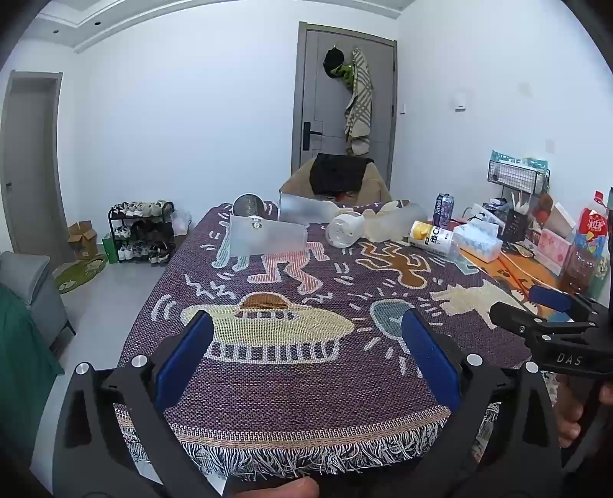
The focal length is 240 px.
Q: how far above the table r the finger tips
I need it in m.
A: About 0.134 m
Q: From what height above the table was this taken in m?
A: About 0.221 m
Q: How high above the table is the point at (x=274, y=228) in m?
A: About 0.055 m
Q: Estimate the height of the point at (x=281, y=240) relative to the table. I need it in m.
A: About 0.029 m
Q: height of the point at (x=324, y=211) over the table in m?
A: About 0.029 m
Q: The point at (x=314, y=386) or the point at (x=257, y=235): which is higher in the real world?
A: The point at (x=257, y=235)
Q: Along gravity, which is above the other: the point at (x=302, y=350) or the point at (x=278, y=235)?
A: The point at (x=278, y=235)
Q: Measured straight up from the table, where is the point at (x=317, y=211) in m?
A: About 0.030 m
